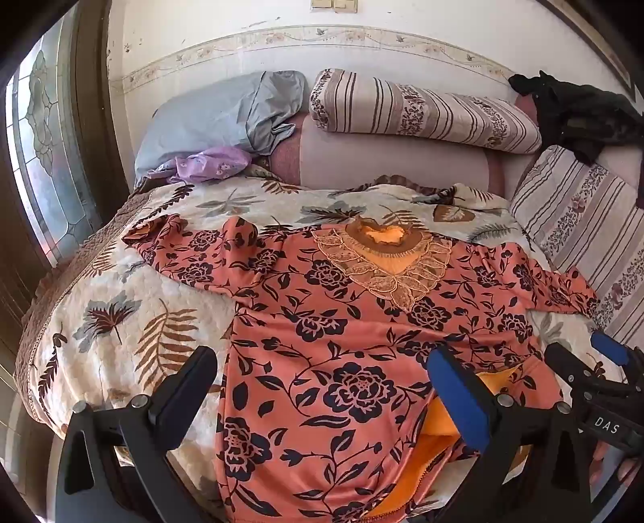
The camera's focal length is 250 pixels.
Operator: Camera-to-point at [445, 143] range (cm)? No need to be exact.
Robot: 61 cm
Operator: From where the camera sits, does the point at [473, 436] lie nearer than the point at [384, 143]? (Y/N)
Robot: Y
Operator: What distance is the point at [337, 150] from the camera at (cm)? No need to be exact.
Robot: 64 cm
Operator: Does the point at [201, 251] fall at a range of less than 90 cm from the camera? (Y/N)
Robot: Y
Operator: camera to the point at [498, 145] distance pls
[cm] No need to be exact.
Robot: 54 cm
